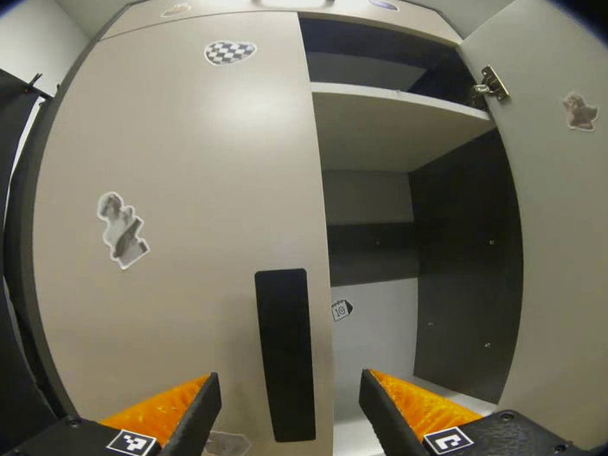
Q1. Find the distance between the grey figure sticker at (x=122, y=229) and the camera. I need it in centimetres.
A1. 17.9

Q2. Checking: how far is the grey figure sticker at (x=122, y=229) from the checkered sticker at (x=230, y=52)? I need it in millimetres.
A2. 217

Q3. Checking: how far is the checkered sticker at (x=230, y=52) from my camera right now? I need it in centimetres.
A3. 22.0

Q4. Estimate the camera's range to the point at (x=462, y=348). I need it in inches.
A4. 14.3

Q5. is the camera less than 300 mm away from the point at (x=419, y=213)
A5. No.

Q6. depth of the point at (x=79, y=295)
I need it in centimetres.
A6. 16.5

